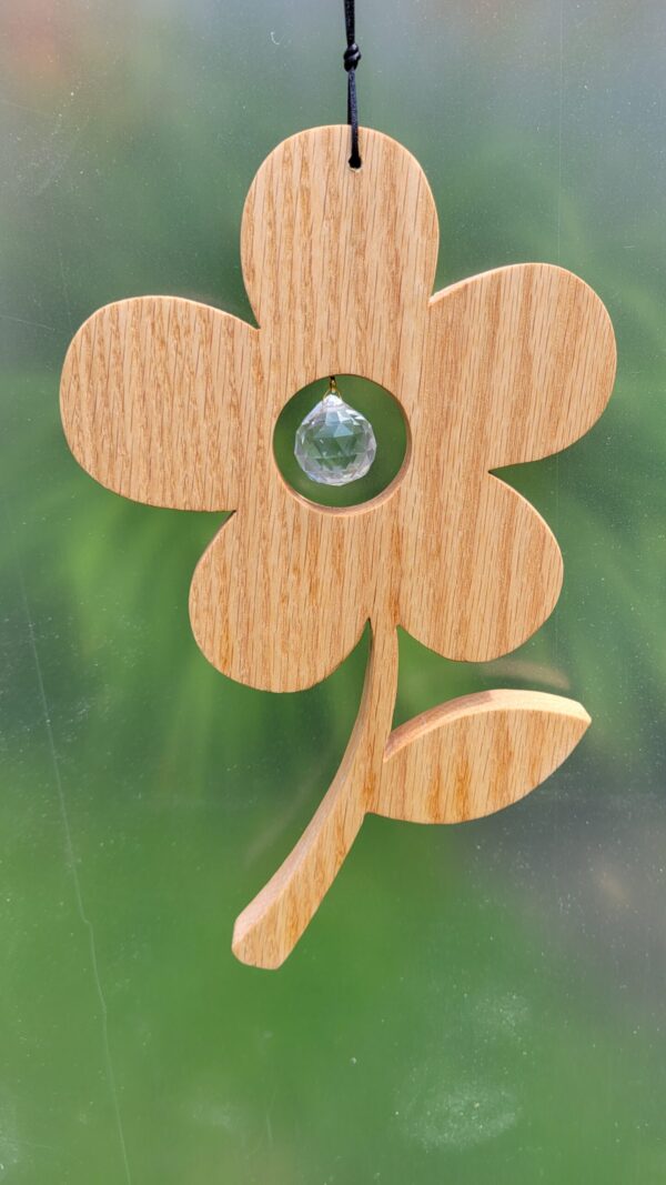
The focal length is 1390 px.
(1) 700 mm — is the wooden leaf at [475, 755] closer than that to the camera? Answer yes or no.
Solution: Yes
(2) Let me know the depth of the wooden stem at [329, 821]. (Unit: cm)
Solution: 35 cm
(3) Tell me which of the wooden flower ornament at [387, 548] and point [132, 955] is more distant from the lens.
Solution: Point [132, 955]
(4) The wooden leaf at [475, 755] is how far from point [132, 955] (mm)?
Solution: 119 mm
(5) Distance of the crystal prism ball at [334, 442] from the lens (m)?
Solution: 0.33 m
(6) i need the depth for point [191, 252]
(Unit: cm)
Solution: 35 cm
